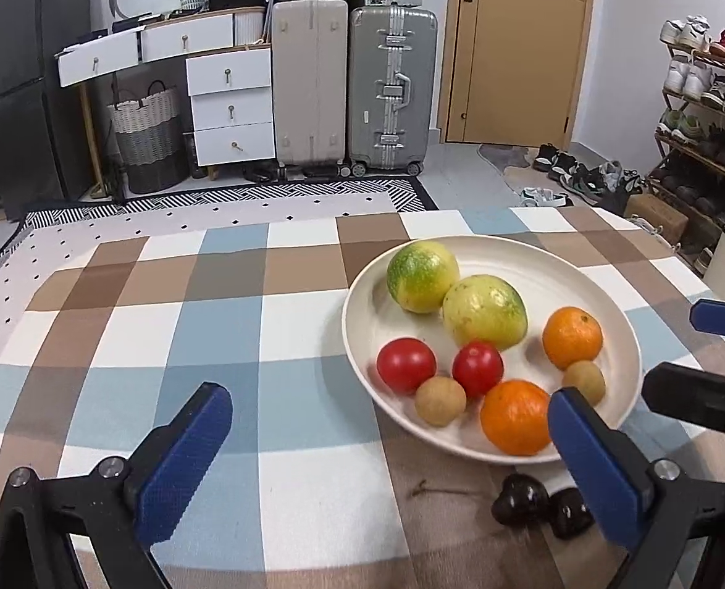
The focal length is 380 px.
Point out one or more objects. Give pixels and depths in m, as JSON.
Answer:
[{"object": "table", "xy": [184, 322], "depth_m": 0.334}, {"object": "white plate", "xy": [616, 322], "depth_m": 0.296}]

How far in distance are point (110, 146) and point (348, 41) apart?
1.567m

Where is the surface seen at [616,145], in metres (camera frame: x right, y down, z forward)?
(1.828, -1.070, 2.146)

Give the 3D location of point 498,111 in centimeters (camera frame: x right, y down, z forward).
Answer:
(97.1, -132.8, 240.6)

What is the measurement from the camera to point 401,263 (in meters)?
0.314

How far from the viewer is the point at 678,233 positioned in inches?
54.15

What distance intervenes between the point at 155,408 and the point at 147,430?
0.068 ft

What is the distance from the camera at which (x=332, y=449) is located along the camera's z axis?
24.5 centimetres

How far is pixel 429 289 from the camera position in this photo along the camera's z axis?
0.997 feet

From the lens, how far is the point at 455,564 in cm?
17.9

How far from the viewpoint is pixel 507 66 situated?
2.180 metres

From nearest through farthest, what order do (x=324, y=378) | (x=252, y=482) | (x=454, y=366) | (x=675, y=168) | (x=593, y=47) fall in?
(x=252, y=482), (x=454, y=366), (x=324, y=378), (x=675, y=168), (x=593, y=47)

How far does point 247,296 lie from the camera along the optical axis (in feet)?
1.199

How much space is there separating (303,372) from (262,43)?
182.4 cm

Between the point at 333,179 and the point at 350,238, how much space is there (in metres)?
1.639

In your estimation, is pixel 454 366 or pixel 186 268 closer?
pixel 454 366

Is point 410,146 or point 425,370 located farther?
point 410,146

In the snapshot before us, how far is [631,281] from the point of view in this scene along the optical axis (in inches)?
15.34
